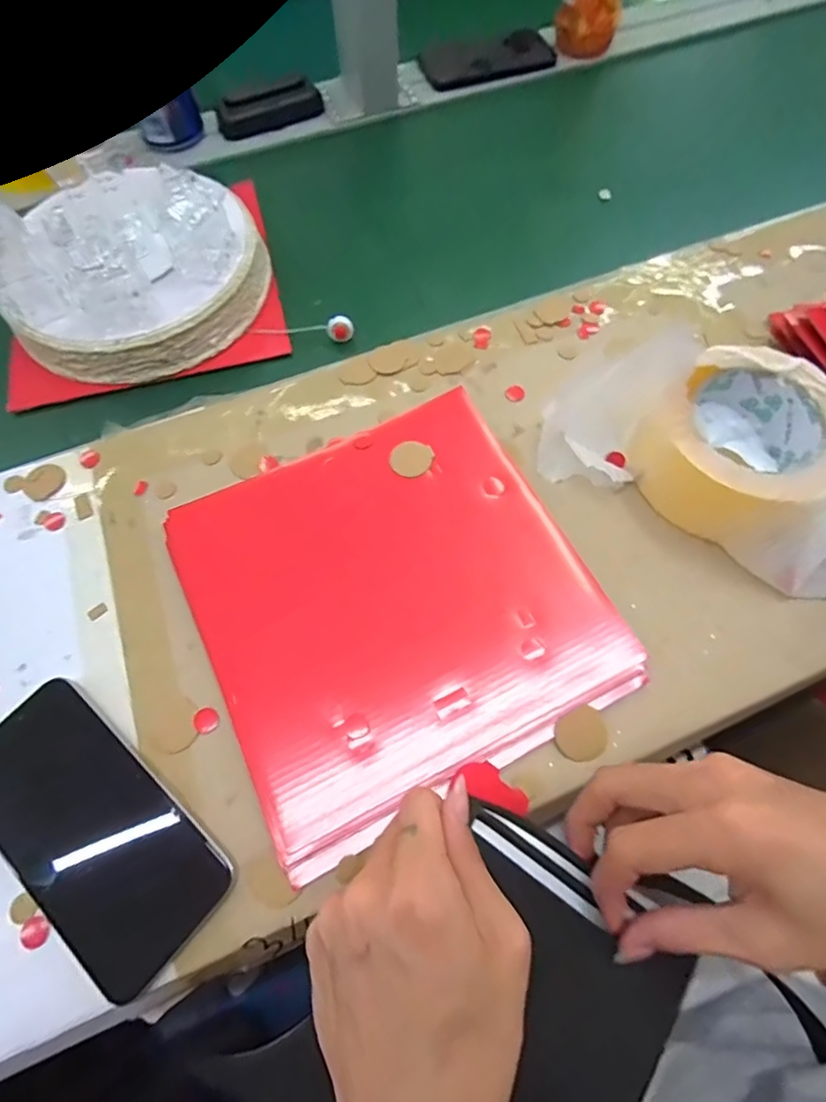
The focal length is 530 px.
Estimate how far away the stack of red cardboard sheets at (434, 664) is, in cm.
32.9
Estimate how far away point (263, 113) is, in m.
0.525
